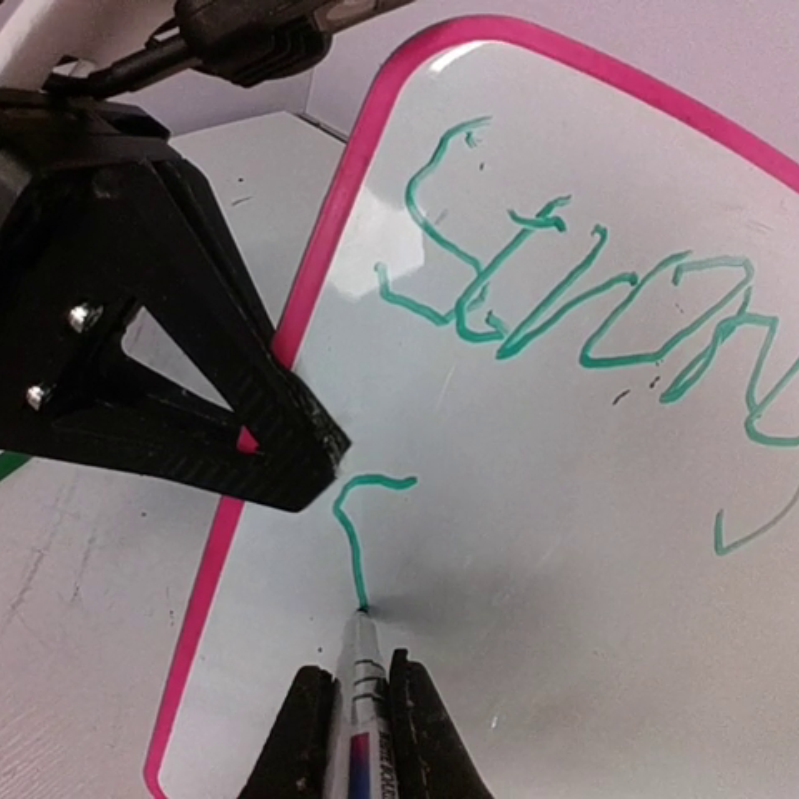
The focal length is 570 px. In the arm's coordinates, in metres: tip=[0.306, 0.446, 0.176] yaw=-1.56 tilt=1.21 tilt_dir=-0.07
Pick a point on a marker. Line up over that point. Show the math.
Marker: pixel (360, 773)
Spot straight below the gripper: (370, 689)
Error right in the image ~ -0.007 m
Error up in the image ~ -0.018 m
Image right, in the arm's axes = (cos(yaw), sin(yaw)) = (cos(-1.56), sin(-1.56)) = (0.011, -1.000)
Image up, in the arm's axes = (-sin(yaw), cos(yaw)) = (1.000, 0.011)
Move = error right * image right + error up * image up = -0.007 * (0.011, -1.000) + (-0.018) * (1.000, 0.011) = (-0.018, 0.007) m
Target = tip + move = (0.306, 0.446) + (-0.018, 0.007) = (0.288, 0.453) m
Length of the move = sqrt((-0.018)**2 + 0.007**2) = 0.019 m
Lined up already (within 0.02 m)? 0.019 < 0.02, so yes
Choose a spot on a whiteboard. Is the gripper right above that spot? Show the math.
Whiteboard: pixel (596, 332)
Spot straight below the gripper: (370, 689)
Error right in the image ~ 0.040 m
Error up in the image ~ 0.060 m
Image right, in the arm's axes = (cos(yaw), sin(yaw)) = (cos(-1.56), sin(-1.56)) = (0.011, -1.000)
Image up, in the arm's axes = (-sin(yaw), cos(yaw)) = (1.000, 0.011)
Move = error right * image right + error up * image up = 0.040 * (0.011, -1.000) + 0.060 * (1.000, 0.011) = (0.060, -0.039) m
Target = tip + move = (0.306, 0.446) + (0.060, -0.039) = (0.366, 0.407) m
Length of the move = sqrt(0.060**2 + (-0.039)**2) = 0.072 m
Lined up (within 0.02 m)? 0.072 >= 0.02, so no
